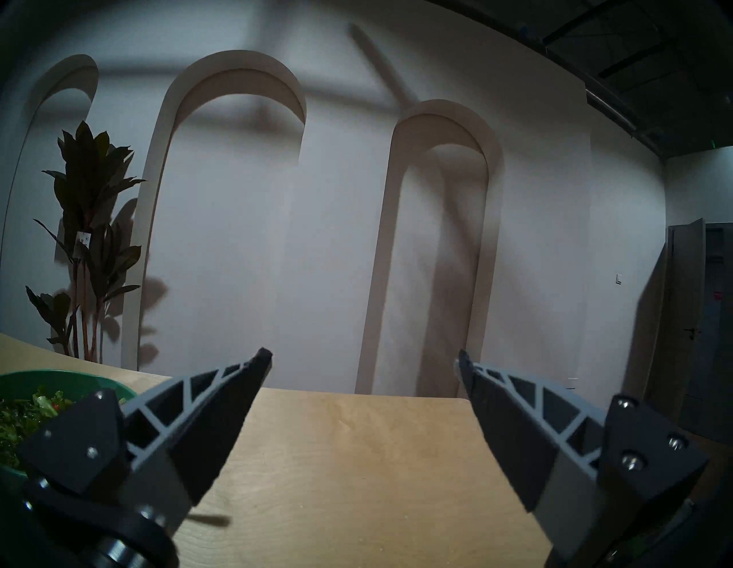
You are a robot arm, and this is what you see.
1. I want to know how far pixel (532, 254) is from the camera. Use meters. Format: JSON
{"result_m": 1.808}
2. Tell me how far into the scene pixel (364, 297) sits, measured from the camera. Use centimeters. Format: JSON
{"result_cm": 156.3}
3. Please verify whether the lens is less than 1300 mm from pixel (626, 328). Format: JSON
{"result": false}
